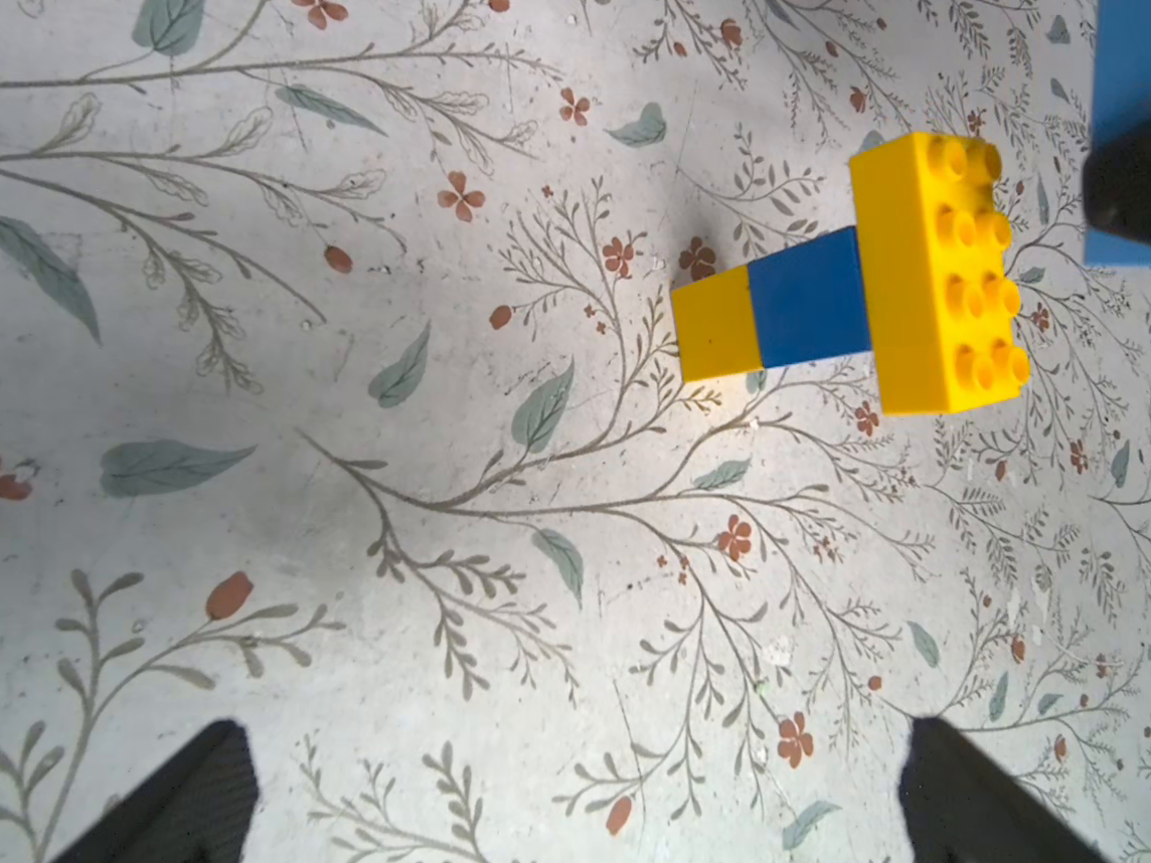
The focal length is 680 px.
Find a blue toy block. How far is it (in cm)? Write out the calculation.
Position in the image: (805, 283)
Edges: (799, 244), (818, 358)
Apparent size = √((818 - 799)² + (358 - 244)²) = 116 px
Actual size ≈ 3.0 cm
Depth = focal length × actual size / apparent size = 680 × 3.0 / 116 = 17.6 cm
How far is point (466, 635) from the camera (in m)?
0.192
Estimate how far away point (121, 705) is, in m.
0.151
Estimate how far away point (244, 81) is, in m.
0.179
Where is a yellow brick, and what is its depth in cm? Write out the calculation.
Position in the image: (932, 232)
Edges: (920, 133), (958, 412)
Apparent size = √((958 - 920)² + (412 - 133)²) = 282 px
Actual size ≈ 5.8 cm
Depth = focal length × actual size / apparent size = 680 × 5.8 / 282 = 14.0 cm
